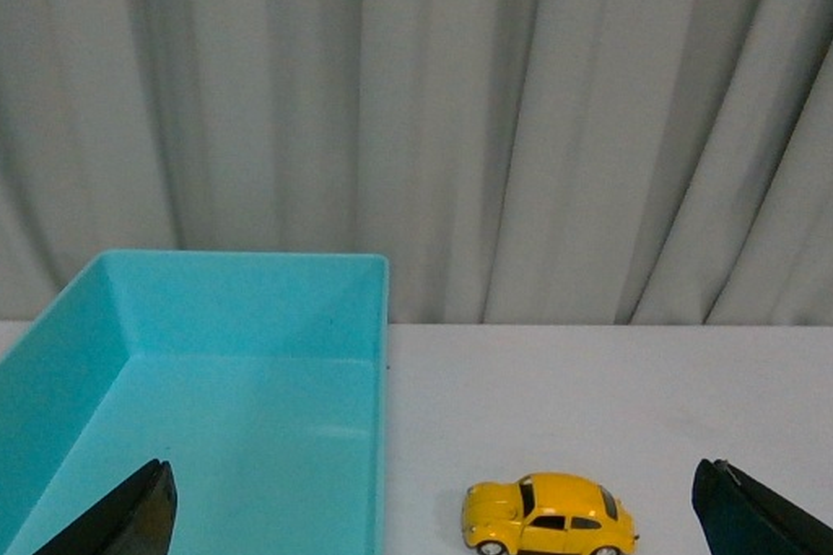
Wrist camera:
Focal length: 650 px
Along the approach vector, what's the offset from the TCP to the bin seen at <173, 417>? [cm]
approximately 33.1 cm

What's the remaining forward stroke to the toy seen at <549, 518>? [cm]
approximately 19.8 cm

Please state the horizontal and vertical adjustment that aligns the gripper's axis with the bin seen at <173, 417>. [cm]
left: 16.1 cm, down: 24.7 cm

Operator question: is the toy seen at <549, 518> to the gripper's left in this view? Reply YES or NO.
NO

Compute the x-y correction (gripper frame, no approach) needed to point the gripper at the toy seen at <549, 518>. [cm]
right: 9.9 cm, down: 22.0 cm

